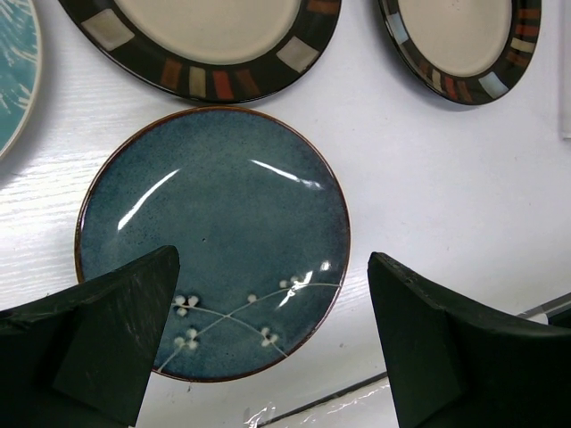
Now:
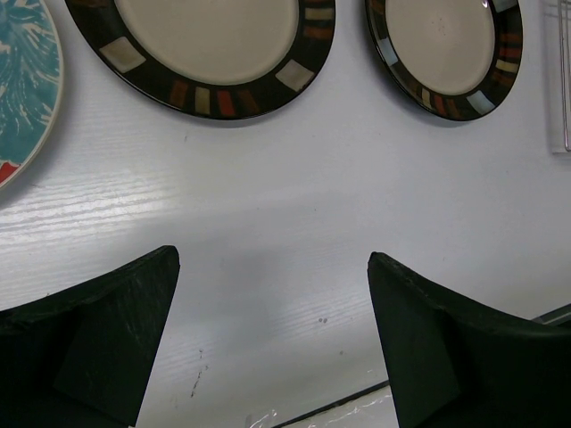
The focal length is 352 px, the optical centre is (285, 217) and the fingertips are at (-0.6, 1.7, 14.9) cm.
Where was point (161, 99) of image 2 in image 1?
[152, 80]
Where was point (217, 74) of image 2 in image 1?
[213, 52]
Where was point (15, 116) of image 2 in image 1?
out of view
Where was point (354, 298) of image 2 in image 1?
[356, 289]
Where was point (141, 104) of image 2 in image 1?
[130, 85]
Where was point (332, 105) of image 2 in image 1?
[336, 87]
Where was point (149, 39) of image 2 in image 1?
[138, 12]
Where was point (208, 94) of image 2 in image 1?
[204, 75]
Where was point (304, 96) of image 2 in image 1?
[307, 77]
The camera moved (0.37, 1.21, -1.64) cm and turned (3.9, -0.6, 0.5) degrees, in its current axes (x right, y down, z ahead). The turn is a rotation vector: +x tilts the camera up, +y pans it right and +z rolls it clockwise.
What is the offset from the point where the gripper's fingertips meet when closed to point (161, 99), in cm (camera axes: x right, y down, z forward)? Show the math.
In image 1: (152, 80)
Lens distortion: small
Corrected for the turn = (152, 80) rotated by (-3.9, 0.6, -0.5) degrees = (158, 108)
Parallax in y = 108 − 99 = 9 px, too small to triangulate
Depth by eye ≈ 26.8 cm
Right of the camera = (x − centre x) × depth / focal length = (161 − 285) × 26.8 / 352 = -9.4 cm
Down from the camera = (y − centre y) × depth / focal length = (99 − 217) × 26.8 / 352 = -9.0 cm
From the fingertips = (right, down, depth) − fingertips = (-9.4, -9.0, 26.8) − (-0.6, 1.7, 14.9) = (-8.8, -10.7, 11.9) cm
Would the fingertips close on that exact spot? no
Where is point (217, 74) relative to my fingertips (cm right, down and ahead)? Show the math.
In image 1: (213, 52)
Lens distortion: small
Corrected for the turn = (213, 52) rotated by (-3.9, 0.6, -0.5) degrees = (218, 81)
Parallax in y = 81 − 74 = 7 px, too small to triangulate
Depth by eye ≈ 29.7 cm
Right of the camera = (x − centre x) × depth / focal length = (217 − 285) × 29.7 / 352 = -5.7 cm
Down from the camera = (y − centre y) × depth / focal length = (74 − 217) × 29.7 / 352 = -12.1 cm
From the fingertips = (right, down, depth) − fingertips = (-5.7, -12.1, 29.7) − (-0.6, 1.7, 14.9) = (-5.1, -13.8, 14.8) cm
Would the fingertips close on that exact spot? no
